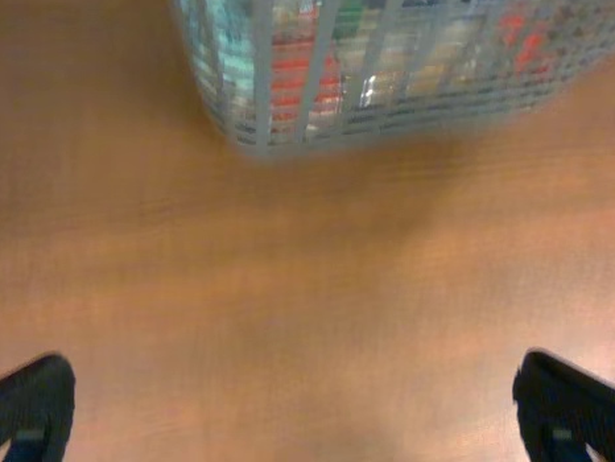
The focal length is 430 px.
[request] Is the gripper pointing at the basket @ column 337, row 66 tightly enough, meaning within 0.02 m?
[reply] No.
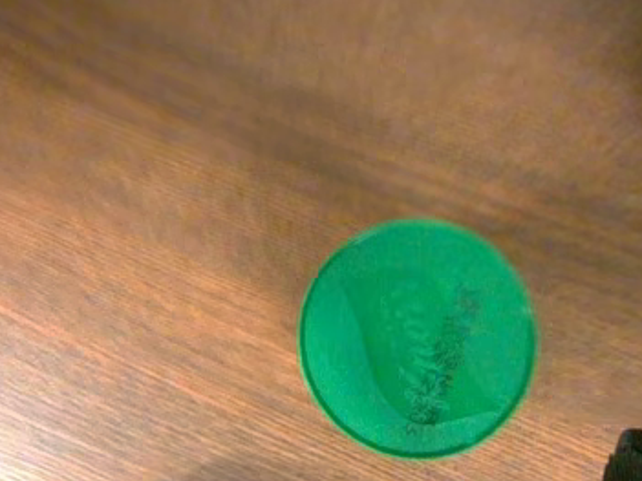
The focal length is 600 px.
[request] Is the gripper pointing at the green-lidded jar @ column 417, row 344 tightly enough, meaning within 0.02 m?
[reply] No.
